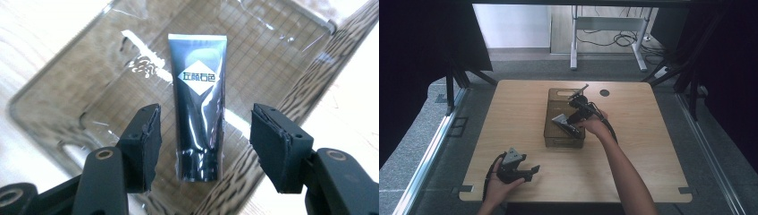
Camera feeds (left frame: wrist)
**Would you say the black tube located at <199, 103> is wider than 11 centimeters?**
no

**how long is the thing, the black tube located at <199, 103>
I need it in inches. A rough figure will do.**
around 5 inches

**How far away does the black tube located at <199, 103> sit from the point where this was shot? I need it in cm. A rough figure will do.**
About 17 centimeters from the camera.

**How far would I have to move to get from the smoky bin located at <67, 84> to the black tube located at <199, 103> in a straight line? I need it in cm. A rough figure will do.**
Just about 11 centimeters.

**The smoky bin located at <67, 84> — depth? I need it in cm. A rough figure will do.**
Depth: 16 centimeters.

